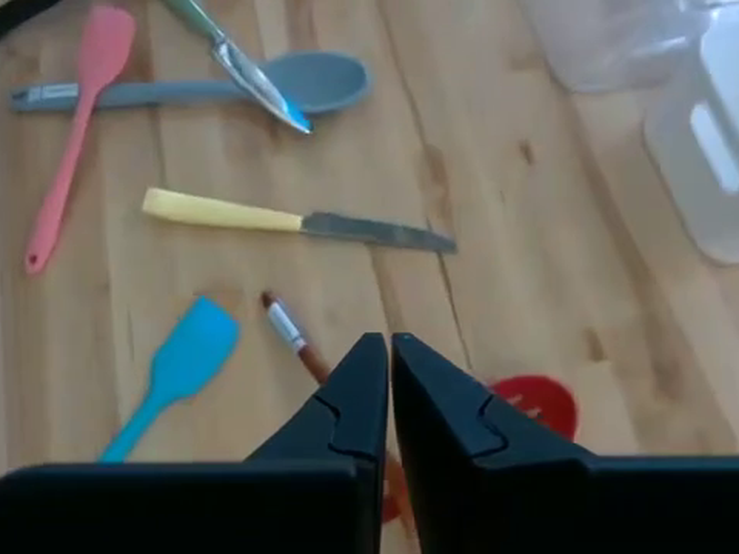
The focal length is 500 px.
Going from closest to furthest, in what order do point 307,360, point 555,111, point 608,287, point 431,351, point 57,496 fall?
point 57,496 < point 431,351 < point 307,360 < point 608,287 < point 555,111

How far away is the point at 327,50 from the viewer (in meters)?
0.389

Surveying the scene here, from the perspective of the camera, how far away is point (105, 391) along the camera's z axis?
31.2 centimetres

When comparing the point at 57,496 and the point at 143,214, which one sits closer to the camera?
the point at 57,496

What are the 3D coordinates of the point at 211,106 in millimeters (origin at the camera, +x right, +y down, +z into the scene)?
(-120, -129, 373)

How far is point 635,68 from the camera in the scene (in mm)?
387

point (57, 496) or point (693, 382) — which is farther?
point (693, 382)

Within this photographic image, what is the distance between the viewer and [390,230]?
0.345 metres

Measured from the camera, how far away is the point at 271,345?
0.323 meters

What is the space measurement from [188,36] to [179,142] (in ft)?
0.318

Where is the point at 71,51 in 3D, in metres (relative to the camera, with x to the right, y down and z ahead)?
(-0.238, -0.180, 0.386)

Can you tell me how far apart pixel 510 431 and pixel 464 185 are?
308 mm

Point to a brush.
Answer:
[284, 327]

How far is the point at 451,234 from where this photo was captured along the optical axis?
0.347 metres

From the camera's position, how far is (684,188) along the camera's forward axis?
1.120 feet

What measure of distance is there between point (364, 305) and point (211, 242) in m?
0.114

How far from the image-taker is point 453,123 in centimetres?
37.2

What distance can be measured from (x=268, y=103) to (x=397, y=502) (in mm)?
273
